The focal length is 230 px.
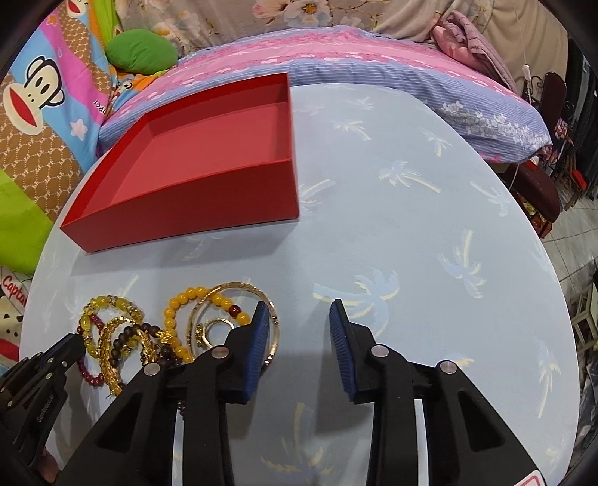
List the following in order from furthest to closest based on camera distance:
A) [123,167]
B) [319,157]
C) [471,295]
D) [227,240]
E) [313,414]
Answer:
1. [123,167]
2. [319,157]
3. [227,240]
4. [471,295]
5. [313,414]

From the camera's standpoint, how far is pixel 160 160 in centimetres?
24.5

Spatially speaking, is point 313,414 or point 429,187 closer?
point 313,414

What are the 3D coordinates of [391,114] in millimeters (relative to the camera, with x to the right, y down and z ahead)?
(119, -178, 247)

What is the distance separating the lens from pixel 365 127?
22.9 centimetres

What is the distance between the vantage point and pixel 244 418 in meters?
0.10

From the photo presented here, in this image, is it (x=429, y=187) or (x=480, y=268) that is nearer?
(x=480, y=268)

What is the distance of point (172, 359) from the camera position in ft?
0.36

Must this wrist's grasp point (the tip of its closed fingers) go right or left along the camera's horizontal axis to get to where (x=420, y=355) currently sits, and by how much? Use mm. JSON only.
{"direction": "right", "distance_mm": 66}

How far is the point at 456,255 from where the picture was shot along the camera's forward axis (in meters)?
0.14

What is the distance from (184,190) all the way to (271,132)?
15.2cm

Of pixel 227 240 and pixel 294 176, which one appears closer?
pixel 294 176

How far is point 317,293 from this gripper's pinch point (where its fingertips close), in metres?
0.02

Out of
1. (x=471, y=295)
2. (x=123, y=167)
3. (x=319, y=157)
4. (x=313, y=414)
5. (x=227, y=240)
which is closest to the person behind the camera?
(x=313, y=414)

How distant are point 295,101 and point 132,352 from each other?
355 mm

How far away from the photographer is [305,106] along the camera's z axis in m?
0.27

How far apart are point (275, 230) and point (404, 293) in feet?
0.32

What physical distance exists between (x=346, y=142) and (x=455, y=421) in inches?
9.24

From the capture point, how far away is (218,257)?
156 mm

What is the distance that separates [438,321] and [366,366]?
7.4cm

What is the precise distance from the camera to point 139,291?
148 mm

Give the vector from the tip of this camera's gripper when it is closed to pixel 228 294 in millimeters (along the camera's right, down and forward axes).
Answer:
(-46, -9, 11)

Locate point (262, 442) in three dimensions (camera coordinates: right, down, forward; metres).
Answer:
(-0.020, 0.102, 0.091)

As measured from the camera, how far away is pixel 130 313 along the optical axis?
0.437ft

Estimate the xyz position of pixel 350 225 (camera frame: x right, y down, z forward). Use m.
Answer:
(0.035, -0.018, 0.158)

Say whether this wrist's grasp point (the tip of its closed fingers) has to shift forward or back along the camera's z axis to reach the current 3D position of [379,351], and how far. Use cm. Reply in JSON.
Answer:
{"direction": "back", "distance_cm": 5.5}

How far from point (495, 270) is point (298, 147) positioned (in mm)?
206
